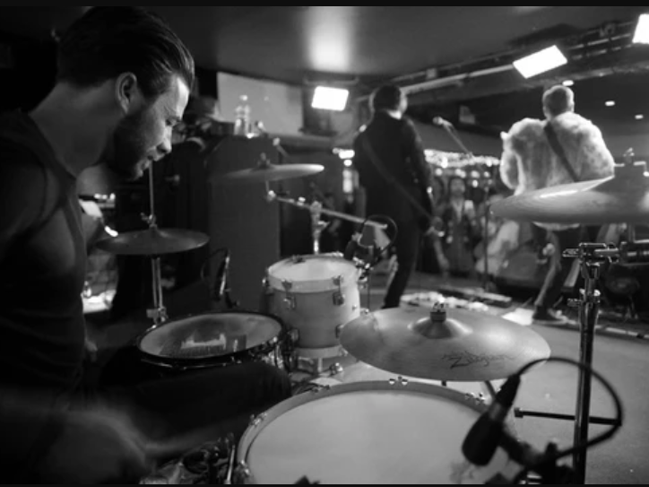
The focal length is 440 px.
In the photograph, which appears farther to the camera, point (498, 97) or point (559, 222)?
point (498, 97)

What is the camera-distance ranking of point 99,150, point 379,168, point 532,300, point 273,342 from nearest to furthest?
point 99,150
point 273,342
point 379,168
point 532,300

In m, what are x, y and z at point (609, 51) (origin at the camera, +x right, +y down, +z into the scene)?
(2.69, -1.82, 4.27)

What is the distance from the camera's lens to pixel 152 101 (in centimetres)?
119

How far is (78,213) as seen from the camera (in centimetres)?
116

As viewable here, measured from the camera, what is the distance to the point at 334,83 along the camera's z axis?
6.47 metres

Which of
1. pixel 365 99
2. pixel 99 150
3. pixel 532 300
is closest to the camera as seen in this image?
pixel 99 150

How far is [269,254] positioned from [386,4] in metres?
2.55

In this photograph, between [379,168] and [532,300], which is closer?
[379,168]

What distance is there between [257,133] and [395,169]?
5.43ft

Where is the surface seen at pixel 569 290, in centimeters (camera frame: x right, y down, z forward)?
(262, 50, 481)

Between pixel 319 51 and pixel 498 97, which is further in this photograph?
pixel 498 97

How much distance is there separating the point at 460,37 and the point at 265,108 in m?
2.89

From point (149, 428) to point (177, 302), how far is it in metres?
3.05

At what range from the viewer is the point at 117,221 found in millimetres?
4319

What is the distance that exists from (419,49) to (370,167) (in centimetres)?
196

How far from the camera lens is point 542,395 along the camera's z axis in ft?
9.40

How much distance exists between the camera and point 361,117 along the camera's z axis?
23.8 feet

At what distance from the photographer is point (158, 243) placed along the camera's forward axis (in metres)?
2.68

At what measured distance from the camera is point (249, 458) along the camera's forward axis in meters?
1.03

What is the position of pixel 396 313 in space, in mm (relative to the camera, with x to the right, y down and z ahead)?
(274, 266, 1693)

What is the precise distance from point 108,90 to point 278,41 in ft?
13.4

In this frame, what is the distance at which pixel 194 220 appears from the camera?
4191 mm
